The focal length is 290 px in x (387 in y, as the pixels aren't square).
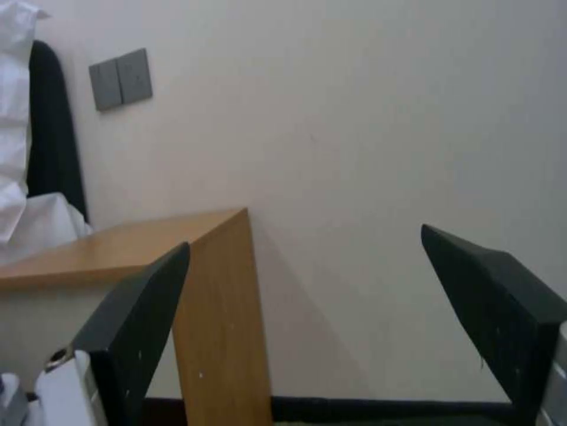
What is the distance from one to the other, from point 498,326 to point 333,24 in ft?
2.037

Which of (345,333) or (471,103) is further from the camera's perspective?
(345,333)

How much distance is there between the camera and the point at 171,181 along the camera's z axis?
2.438 ft

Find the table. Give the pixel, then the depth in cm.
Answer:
(219,296), 52.8 cm

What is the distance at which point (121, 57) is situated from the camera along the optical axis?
722 mm

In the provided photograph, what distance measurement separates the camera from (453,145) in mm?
588

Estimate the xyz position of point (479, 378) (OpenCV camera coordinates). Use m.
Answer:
(0.440, 0.276, 0.640)

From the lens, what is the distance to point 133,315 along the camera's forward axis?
8.2 cm

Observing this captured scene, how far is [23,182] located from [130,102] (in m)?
0.280

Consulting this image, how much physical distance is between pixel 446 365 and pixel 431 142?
381mm

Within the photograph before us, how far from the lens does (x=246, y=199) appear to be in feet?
2.312

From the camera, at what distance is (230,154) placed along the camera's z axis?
69.8 centimetres

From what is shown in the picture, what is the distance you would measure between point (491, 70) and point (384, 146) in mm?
223

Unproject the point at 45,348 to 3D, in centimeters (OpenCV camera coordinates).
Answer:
(-39.0, 16.3, 46.4)

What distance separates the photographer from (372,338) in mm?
682

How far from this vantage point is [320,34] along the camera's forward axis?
61.5cm

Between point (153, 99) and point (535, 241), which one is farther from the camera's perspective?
point (153, 99)

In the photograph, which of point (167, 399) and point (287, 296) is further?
point (287, 296)
